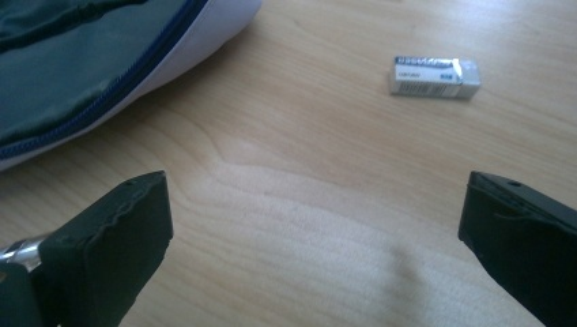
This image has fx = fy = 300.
- How big is the white eraser along its longest side?
- 44 mm.
